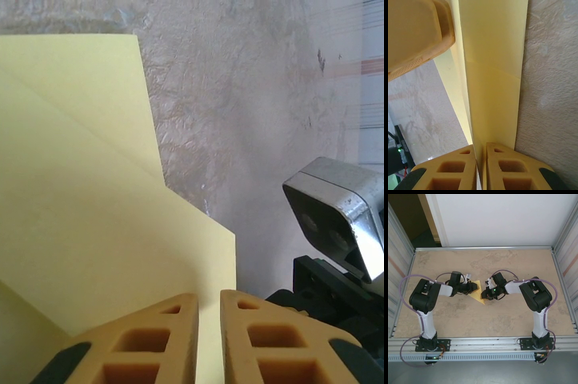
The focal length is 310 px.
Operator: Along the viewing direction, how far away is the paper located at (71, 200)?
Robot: 8 centimetres.
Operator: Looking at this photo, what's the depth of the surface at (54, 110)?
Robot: 7 centimetres.
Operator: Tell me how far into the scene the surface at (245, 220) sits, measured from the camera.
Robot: 17 centimetres.
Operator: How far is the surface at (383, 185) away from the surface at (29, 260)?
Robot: 11 centimetres.
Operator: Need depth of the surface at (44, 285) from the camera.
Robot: 7 centimetres.
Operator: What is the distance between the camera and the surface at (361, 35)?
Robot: 53 centimetres.
